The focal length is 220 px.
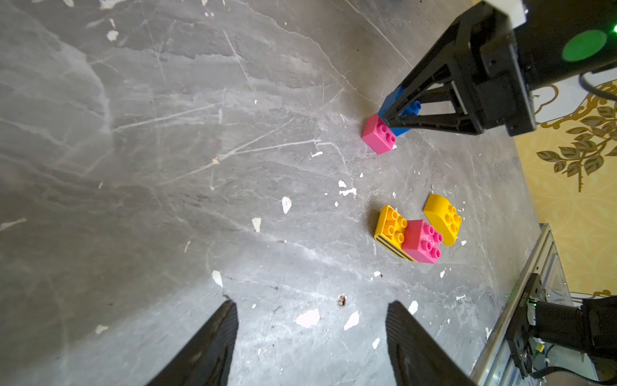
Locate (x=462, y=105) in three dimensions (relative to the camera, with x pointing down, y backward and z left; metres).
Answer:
(-0.064, -0.171, -0.120)

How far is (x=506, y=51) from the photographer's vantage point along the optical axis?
123 mm

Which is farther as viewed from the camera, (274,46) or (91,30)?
(274,46)

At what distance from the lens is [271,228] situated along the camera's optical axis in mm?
176

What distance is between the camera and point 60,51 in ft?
0.41

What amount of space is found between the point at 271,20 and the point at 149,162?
0.17 meters

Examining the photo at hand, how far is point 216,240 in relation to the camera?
153 mm

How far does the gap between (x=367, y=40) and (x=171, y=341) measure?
0.34m

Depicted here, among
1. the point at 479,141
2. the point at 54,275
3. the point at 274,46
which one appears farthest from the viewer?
the point at 479,141

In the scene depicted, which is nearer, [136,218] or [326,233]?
[136,218]

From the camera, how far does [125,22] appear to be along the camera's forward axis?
0.14 metres

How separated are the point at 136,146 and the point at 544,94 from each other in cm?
81.2

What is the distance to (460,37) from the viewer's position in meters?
0.15

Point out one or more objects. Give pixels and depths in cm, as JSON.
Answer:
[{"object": "yellow brick", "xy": [390, 226], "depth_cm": 21.8}, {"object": "lone pink brick", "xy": [377, 135], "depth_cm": 23.6}, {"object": "blue lego brick", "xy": [390, 100], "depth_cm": 22.0}]

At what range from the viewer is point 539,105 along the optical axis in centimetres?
54.1

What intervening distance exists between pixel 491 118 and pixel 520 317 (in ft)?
1.32

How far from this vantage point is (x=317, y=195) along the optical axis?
20.4 centimetres

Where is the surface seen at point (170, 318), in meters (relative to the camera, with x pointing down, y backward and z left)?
(0.070, -0.134, 0.083)
